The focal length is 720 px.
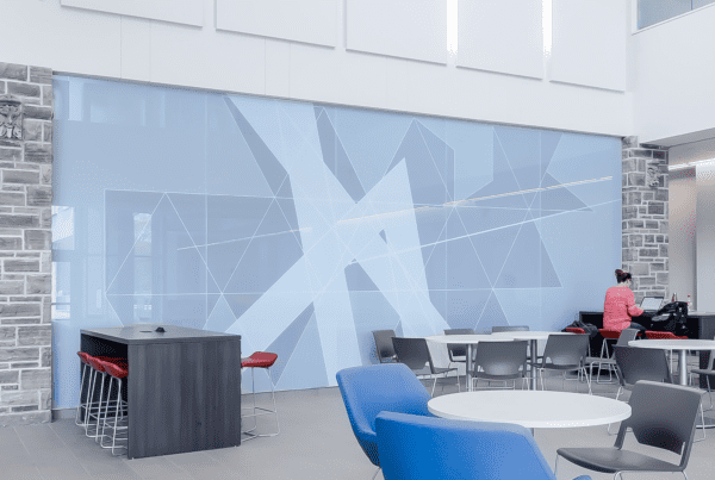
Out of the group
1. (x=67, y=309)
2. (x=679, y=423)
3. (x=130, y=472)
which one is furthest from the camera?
(x=67, y=309)

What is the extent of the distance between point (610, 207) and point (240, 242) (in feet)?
18.3

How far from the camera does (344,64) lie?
845cm

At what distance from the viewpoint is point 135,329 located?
6.41 m

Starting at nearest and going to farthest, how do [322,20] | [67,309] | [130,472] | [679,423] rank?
[679,423]
[130,472]
[67,309]
[322,20]

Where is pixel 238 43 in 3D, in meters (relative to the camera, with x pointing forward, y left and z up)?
(7.84, 1.28, 2.13)

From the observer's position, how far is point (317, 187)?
828cm

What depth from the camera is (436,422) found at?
2186 mm

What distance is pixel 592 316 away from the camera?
984 centimetres

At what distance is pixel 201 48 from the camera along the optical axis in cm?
765

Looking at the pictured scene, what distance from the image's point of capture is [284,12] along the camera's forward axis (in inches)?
317

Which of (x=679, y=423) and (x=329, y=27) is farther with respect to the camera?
(x=329, y=27)

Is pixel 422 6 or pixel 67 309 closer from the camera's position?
pixel 67 309

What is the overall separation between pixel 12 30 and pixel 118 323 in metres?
2.95

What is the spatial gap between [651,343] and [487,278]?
3051mm

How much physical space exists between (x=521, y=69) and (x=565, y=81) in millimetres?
762

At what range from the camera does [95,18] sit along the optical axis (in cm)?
714

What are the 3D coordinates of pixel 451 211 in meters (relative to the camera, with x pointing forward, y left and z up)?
(9.10, -1.18, 0.36)

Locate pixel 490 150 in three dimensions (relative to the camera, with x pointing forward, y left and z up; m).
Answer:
(9.45, -1.73, 1.17)

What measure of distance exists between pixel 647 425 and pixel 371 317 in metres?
5.30

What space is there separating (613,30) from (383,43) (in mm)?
3866

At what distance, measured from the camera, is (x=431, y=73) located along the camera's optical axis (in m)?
9.02

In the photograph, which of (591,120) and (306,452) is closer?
(306,452)
